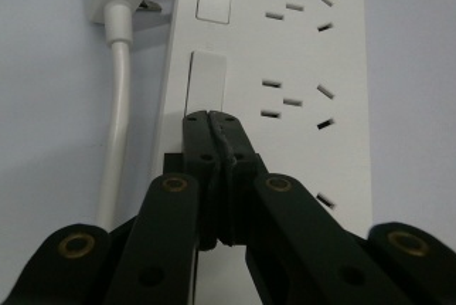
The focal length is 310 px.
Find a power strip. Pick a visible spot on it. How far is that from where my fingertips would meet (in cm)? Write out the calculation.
Where the fingertips would meet: at (214, 140), depth ≈ 11.2 cm
Power strip: at (266, 57), depth ≈ 12.6 cm
Forward = object depth - fingertip depth = 12.6 - 11.2 = 1.4 cm
Right of the fingertips ≈ 2.3 cm
Down from the fingertips ≈ -3.4 cm
Total distance = √(forward² + right² + down²) = √(1.4² + 2.3² + (-3.4)²) = 4.3 cm
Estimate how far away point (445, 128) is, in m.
0.159
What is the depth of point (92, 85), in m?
0.139
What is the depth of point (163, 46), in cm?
14.8
